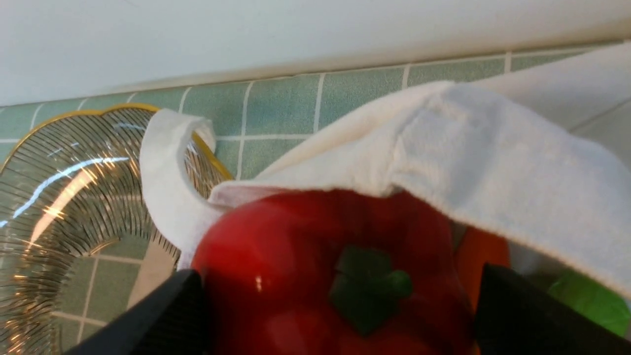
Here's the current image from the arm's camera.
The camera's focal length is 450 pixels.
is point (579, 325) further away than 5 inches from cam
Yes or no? No
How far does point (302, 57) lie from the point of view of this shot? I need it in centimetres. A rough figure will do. Looks like 24 centimetres.
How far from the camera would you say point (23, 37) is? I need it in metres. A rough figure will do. It's about 0.26 metres away.
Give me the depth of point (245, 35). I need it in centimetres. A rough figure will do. Roughly 23 centimetres.
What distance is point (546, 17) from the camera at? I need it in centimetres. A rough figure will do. Looks like 19 centimetres.
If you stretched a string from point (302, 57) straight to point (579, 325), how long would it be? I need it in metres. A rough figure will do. Best guess: 0.19 metres.
